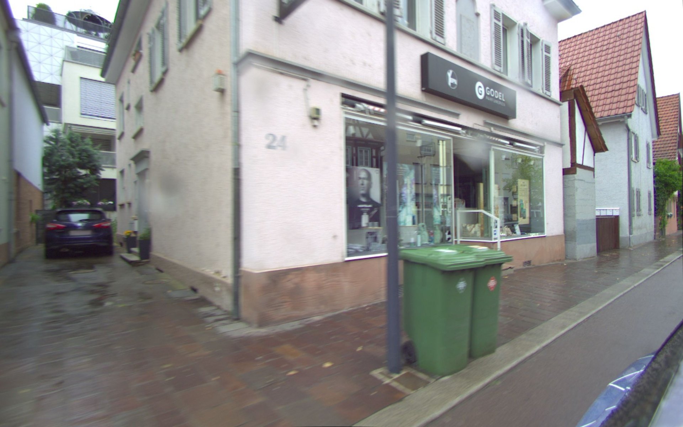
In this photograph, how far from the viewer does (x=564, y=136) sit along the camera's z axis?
444 inches

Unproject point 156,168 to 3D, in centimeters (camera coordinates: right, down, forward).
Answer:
(-460, -101, 900)

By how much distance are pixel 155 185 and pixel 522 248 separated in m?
9.44

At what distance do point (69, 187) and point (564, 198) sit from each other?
2329 cm

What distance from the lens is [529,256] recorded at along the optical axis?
9.18 meters

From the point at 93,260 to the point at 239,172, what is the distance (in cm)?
822

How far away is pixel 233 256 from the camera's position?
4.78 metres

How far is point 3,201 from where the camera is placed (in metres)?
8.98

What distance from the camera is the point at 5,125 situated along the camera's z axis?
938 cm

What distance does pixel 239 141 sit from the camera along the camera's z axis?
15.6 ft

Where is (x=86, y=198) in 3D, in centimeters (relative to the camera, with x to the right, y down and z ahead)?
(-1548, -64, 2184)

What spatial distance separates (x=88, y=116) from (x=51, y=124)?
127 inches

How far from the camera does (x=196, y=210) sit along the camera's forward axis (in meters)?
6.43

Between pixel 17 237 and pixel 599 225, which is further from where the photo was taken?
pixel 599 225

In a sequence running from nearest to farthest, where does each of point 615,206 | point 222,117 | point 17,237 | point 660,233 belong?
point 222,117 < point 17,237 < point 615,206 < point 660,233

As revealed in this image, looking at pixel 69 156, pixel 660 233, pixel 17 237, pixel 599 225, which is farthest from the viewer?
pixel 660 233

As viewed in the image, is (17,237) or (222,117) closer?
(222,117)

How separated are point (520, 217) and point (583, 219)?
251 centimetres

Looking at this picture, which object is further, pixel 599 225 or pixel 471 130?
pixel 599 225

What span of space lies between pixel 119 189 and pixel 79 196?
7.52m

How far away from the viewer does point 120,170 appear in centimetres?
1434

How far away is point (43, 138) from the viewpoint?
19497 mm

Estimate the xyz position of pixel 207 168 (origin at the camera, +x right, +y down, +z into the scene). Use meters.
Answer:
(-2.18, -0.67, 5.95)
